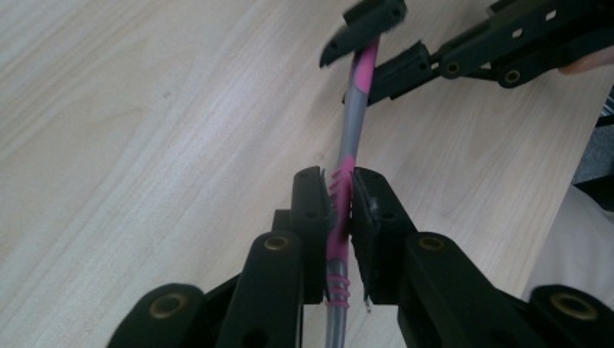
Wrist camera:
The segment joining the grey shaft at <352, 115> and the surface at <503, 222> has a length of 149 millimeters.
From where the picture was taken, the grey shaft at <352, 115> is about 109 millimeters away.
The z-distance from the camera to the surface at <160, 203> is 154 millimeters.
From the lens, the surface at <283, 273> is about 62 millimeters away.
